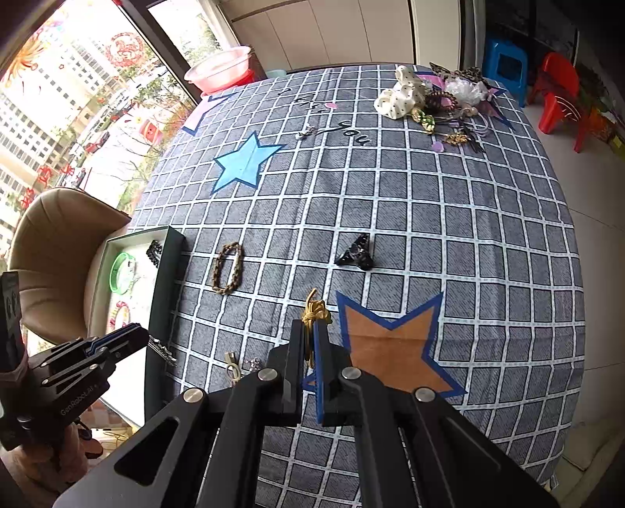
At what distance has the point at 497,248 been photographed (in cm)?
20.1

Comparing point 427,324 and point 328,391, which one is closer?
point 328,391

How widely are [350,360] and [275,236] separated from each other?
211mm

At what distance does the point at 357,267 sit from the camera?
0.798 ft

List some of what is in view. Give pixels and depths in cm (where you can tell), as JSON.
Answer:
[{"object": "gold hair tie", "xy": [315, 313]}, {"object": "tan chair", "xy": [59, 235]}, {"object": "blue star", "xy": [244, 160], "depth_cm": 34.7}, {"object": "small silver charm", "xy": [307, 131], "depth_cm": 33.1}, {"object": "brown star", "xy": [391, 344], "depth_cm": 20.7}]

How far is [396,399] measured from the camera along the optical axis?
0.226 ft

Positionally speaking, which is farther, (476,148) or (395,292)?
(476,148)

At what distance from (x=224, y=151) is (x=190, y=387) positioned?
378 mm

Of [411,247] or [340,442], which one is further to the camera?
[411,247]

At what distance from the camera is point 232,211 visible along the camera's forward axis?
31.4 centimetres

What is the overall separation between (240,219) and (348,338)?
203 mm

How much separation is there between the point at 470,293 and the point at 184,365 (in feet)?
1.118

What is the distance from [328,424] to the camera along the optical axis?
2.64 inches

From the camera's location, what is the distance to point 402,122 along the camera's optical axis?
0.955 feet

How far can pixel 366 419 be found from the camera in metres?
0.057

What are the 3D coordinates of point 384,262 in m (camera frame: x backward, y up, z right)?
(-0.236, 0.005, 0.079)

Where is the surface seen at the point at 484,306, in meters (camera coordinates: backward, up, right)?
(-0.190, -0.040, 0.178)

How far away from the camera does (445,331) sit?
0.641 ft
